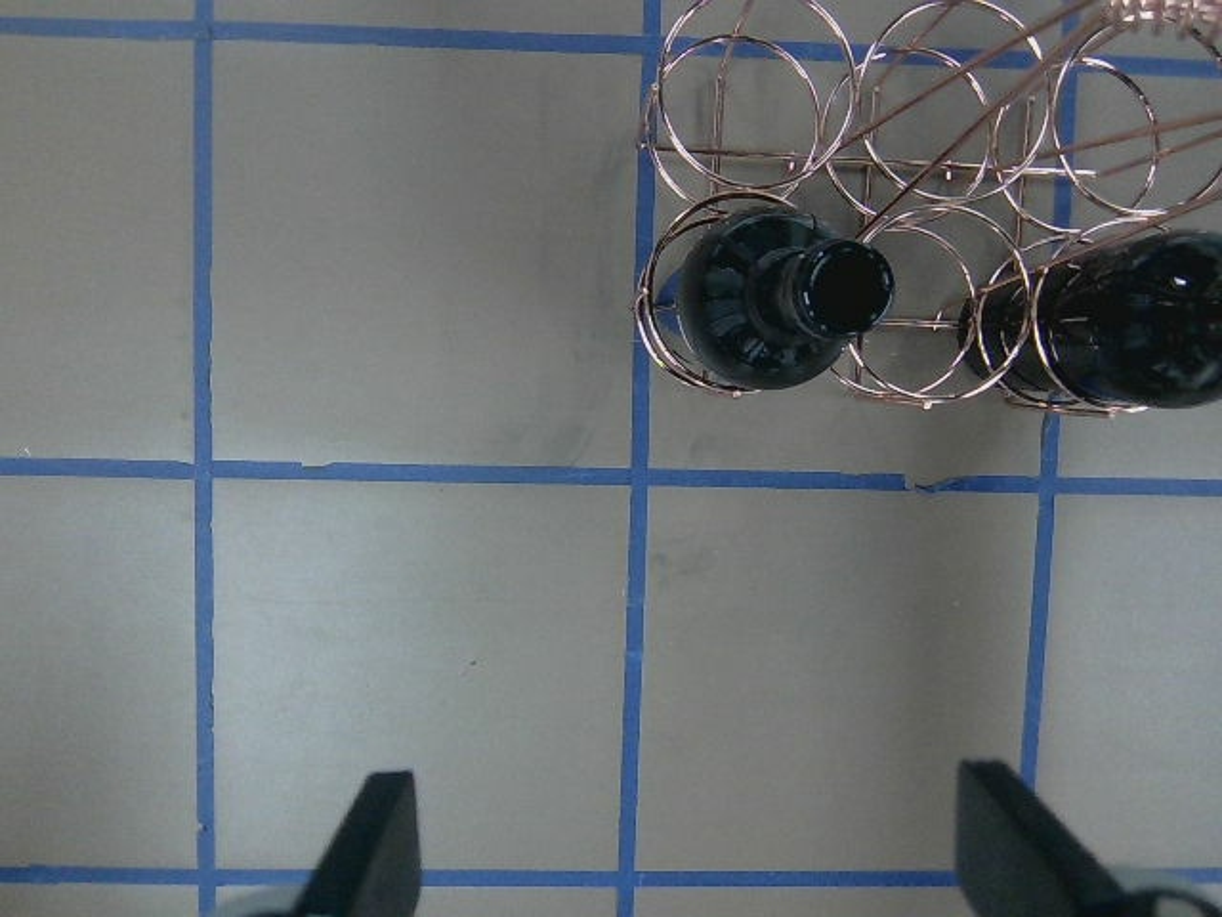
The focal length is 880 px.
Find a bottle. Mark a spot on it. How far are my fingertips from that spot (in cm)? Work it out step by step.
Where the fingertips would meet: at (682, 784), depth ≈ 16.0 cm
Bottle: at (778, 295), depth ≈ 27.1 cm
Ahead = object depth − fingertip depth = 27.1 − 16.0 = 11.1 cm
Right of the fingertips ≈ 3.7 cm
Down from the fingertips ≈ -10.8 cm
Distance = √(ahead² + right² + down²) = √(11.1² + 3.7² + (-10.8)²) = 15.9 cm
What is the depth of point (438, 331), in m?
0.49
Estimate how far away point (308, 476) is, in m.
0.50
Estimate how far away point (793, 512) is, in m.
0.51
